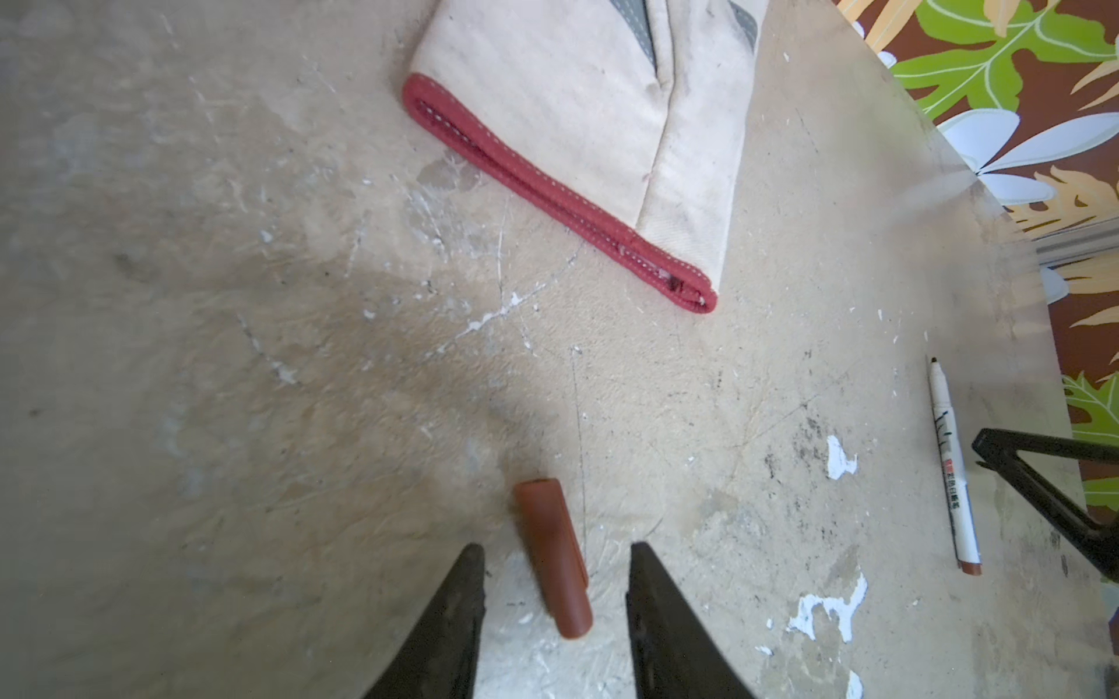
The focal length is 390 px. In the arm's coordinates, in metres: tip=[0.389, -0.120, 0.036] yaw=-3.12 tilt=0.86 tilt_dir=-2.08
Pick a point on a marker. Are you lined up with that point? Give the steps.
Marker: pixel (965, 542)
Where the gripper would land if lowered vertically: (528, 552)
Offset right in the picture: about 0.307 m
Offset up in the picture: about -0.029 m (measured parallel to the ground, though from here the point appears above the landing spot)
Picture right, in the arm's axes = (cos(yaw), sin(yaw)) = (cos(-3.12), sin(-3.12)) = (-1.000, -0.022)
Picture up, in the arm's axes = (-sin(yaw), cos(yaw)) = (0.022, -1.000)
Move = offset right * picture right + offset up * picture up = 0.307 * (-1.000, -0.022) + (-0.029) * (0.022, -1.000) = (-0.308, 0.022) m
Goal = tip + move = (0.389, -0.120) + (-0.308, 0.022) = (0.081, -0.098) m
Distance to move = sqrt((-0.308)^2 + 0.022^2) = 0.309 m
Lined up (within 0.02 m)? 0.309 >= 0.02, so no
